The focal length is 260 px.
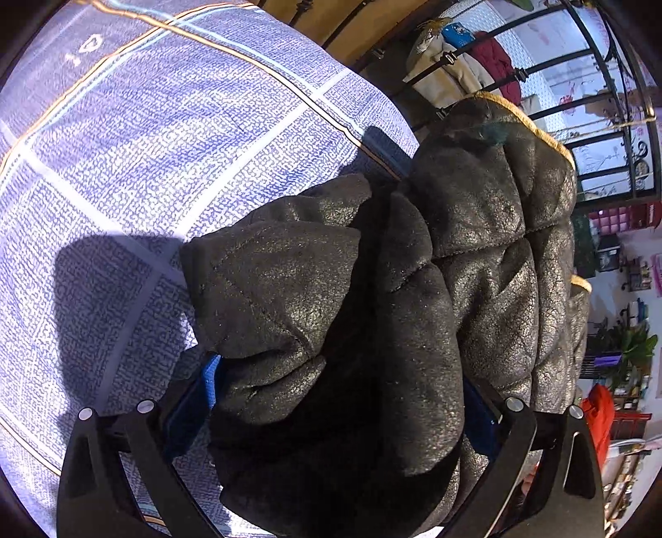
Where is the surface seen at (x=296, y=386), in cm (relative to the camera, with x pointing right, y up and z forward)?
(-1.3, -4.1, 9.2)

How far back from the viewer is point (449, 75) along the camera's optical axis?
2.205 feet

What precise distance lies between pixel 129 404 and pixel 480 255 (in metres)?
0.19

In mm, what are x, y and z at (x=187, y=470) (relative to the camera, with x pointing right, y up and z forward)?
(-84, -112, 100)

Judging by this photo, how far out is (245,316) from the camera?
0.295 ft

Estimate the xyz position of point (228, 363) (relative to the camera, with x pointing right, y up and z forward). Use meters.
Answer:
(-0.041, -0.034, 0.094)

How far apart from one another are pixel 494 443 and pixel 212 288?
114mm

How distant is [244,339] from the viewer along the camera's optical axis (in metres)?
0.09

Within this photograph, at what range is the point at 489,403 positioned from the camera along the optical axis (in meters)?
0.07

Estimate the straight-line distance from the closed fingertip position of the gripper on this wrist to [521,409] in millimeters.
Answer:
97

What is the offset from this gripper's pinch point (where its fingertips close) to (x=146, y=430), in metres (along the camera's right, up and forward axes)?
(-0.054, -0.010, -0.080)

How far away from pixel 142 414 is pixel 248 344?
4.9cm

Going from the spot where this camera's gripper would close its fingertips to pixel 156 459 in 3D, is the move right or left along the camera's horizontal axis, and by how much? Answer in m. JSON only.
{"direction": "left", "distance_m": 0.044}

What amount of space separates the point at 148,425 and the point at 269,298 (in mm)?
63

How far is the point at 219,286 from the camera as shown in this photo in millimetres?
90

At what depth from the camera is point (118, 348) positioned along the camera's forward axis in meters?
0.09

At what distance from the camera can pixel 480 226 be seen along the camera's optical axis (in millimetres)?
97

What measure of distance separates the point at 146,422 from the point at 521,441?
0.11 metres

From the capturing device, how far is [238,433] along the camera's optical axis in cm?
9.1

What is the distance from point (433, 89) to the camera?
2.456 feet
